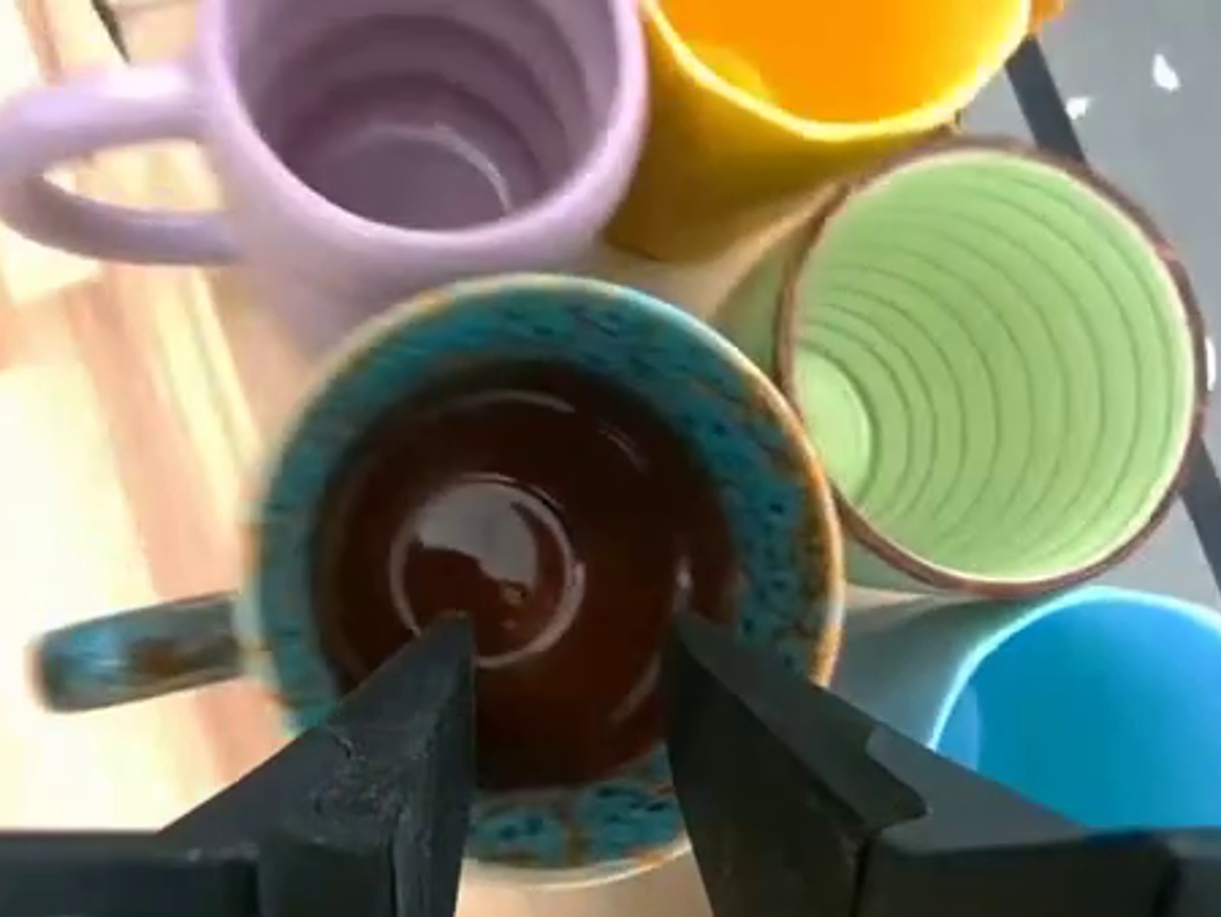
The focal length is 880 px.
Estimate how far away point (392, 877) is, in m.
0.060
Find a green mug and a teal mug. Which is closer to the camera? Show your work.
Green mug: at (991, 335), depth: about 19.5 cm
Teal mug: at (573, 831), depth: about 14.7 cm
Comparison: 14.7 < 19.5
Answer: teal mug
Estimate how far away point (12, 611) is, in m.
0.376
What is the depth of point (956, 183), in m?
0.173
